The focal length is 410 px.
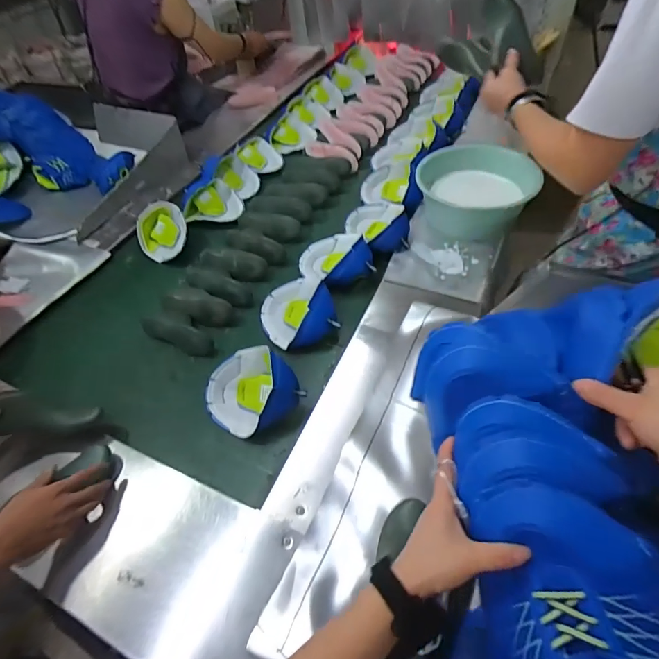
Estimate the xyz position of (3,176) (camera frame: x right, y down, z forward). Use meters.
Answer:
(-1.068, -0.502, 1.330)

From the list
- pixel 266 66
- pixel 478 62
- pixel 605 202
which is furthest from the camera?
pixel 266 66

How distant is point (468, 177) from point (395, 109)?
684mm

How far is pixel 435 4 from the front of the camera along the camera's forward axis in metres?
1.72

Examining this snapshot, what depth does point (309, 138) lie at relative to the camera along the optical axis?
150.1cm

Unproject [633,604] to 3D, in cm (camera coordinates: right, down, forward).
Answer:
(22.7, 20.6, 30.3)

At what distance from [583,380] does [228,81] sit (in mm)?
1952

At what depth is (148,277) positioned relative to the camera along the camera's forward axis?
1.09 metres

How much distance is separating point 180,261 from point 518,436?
39.73 inches

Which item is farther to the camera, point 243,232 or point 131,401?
point 243,232

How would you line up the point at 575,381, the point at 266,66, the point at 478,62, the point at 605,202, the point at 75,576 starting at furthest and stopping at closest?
the point at 266,66
the point at 478,62
the point at 605,202
the point at 75,576
the point at 575,381

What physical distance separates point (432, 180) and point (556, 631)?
1.00 meters

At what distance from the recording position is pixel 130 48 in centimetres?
128.0

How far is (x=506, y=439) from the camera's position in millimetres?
386

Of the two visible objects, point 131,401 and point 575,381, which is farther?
point 131,401

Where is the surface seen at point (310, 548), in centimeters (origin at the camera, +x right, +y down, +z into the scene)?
(-3.0, 34.8, 64.5)

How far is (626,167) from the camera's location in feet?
2.18

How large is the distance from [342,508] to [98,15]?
1.56m

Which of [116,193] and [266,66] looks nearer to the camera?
[116,193]

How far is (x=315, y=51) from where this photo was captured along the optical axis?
2.03 meters

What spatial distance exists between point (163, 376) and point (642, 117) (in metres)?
0.92

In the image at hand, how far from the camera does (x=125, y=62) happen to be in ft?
4.34

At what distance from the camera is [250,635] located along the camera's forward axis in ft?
1.89
